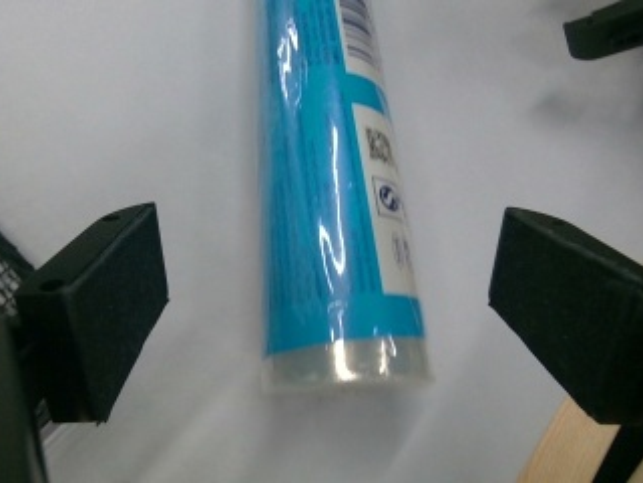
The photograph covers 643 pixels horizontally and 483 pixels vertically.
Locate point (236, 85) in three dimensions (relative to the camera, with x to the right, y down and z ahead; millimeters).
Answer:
(-47, -85, 235)

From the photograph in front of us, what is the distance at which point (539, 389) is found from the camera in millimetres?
189

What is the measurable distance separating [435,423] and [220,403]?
87 millimetres

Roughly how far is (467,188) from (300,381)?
5.50 inches

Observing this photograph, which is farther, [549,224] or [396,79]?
[396,79]

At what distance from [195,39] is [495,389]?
0.237 meters

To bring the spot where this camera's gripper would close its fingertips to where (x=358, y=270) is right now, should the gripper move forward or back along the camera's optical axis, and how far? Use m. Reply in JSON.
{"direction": "forward", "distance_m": 0.027}

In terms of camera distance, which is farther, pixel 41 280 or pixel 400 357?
pixel 400 357

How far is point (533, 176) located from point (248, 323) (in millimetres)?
164

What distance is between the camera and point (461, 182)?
22.5 centimetres

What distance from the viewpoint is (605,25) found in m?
0.213

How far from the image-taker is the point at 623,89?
264mm

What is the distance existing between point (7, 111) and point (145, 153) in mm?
76

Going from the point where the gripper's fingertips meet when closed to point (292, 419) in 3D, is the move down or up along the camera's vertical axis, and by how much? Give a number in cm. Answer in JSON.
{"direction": "down", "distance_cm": 6.9}

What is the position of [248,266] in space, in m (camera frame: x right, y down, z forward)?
(-0.033, 0.011, 0.195)

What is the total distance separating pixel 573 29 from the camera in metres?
0.221

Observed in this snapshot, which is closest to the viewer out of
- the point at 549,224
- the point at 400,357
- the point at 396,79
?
the point at 549,224

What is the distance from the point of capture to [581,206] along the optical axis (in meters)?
0.228

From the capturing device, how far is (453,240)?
211 mm

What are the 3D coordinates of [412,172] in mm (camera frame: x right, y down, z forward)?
(46, -35, 224)

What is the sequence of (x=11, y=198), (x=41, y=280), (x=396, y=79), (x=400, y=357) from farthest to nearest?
(x=396, y=79) → (x=11, y=198) → (x=400, y=357) → (x=41, y=280)

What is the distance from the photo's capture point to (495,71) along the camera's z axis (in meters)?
0.258

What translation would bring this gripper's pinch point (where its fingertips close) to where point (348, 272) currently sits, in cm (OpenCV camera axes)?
(0.4, 0.8, 2.7)

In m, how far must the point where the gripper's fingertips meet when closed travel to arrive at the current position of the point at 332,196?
0.042

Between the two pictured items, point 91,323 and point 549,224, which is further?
point 549,224

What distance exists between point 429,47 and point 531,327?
0.213 meters

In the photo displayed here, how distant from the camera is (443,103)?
0.244 metres
